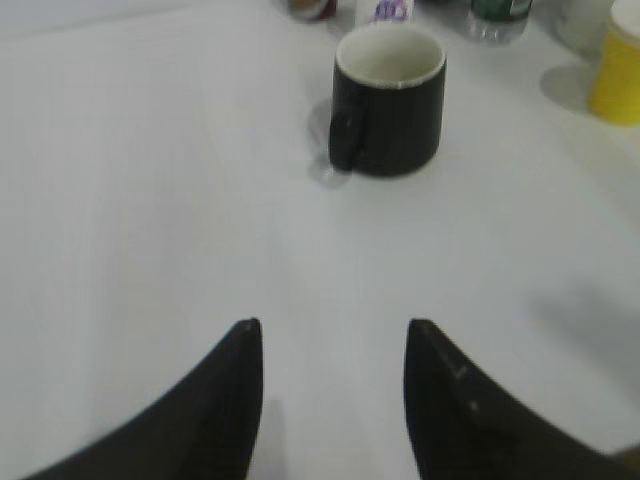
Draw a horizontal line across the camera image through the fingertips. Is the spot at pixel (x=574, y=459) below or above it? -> Below.
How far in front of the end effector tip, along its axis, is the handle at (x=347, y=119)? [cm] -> 24.8 centimeters.
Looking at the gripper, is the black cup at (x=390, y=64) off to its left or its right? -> Right.
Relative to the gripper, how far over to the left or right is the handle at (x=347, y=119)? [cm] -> Right: 1.5 centimeters.
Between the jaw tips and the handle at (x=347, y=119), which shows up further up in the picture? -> The handle at (x=347, y=119).
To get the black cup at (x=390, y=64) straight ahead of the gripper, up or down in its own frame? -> Up.
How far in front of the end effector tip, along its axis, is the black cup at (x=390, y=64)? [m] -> 0.314 meters.
